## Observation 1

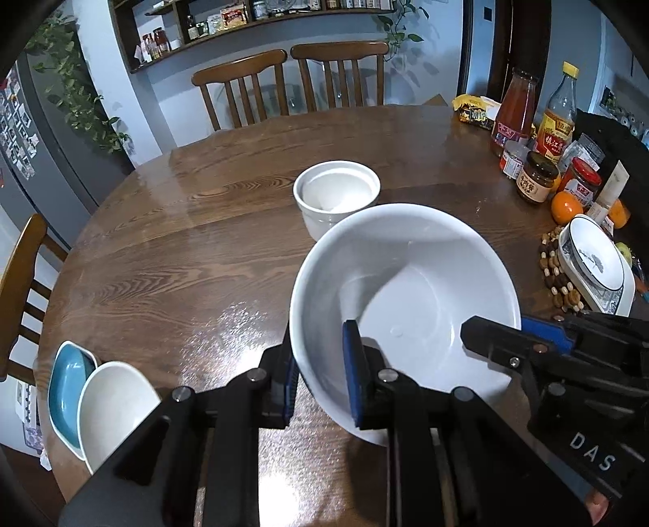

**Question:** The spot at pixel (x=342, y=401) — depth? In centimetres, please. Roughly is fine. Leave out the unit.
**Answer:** 10

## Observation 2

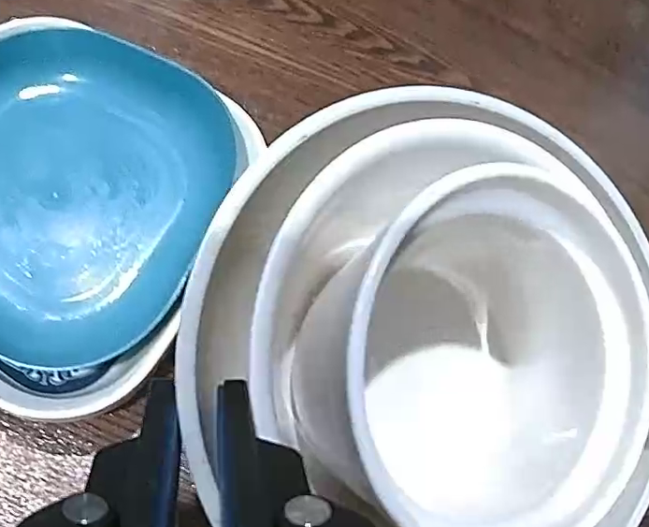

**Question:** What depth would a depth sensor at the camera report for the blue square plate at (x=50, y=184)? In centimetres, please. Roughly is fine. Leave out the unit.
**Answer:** 19

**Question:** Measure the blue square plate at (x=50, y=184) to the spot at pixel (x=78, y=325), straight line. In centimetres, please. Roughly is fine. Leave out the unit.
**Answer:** 6

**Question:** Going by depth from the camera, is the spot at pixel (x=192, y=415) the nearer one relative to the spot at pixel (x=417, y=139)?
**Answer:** yes

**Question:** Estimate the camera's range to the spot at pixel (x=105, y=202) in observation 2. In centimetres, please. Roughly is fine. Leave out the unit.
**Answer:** 19

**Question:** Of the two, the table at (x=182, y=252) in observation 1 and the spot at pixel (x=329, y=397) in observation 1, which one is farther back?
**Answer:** table at (x=182, y=252) in observation 1

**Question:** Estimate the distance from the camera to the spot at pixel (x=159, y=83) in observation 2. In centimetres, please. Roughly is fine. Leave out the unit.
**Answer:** 21

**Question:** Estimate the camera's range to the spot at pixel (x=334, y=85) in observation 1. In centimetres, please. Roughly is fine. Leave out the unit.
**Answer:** 94

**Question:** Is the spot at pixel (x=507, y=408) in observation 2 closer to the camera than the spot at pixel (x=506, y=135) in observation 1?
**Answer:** yes

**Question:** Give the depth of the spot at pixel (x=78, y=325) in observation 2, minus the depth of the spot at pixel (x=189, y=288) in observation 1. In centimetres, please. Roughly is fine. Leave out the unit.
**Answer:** -7

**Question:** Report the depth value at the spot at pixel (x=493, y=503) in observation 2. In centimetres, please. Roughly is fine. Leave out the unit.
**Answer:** 12

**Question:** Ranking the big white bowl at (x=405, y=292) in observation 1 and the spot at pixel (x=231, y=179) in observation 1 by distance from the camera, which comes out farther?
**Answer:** spot at pixel (x=231, y=179) in observation 1

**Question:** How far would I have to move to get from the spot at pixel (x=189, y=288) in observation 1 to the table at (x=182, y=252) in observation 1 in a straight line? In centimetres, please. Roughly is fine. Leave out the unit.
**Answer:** 6

